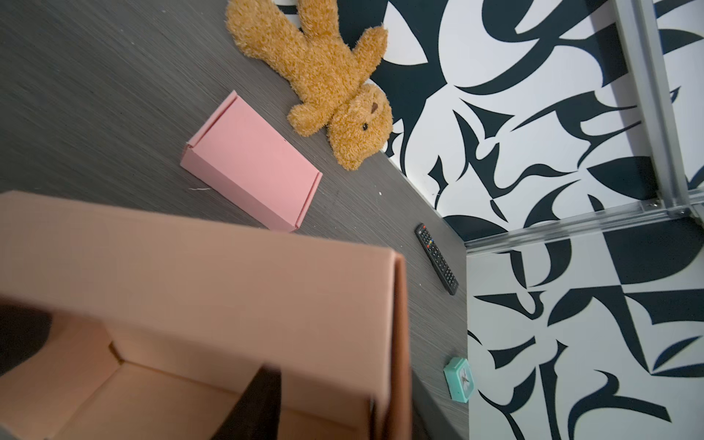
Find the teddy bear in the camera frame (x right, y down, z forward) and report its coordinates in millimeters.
(-16, -233, 406)
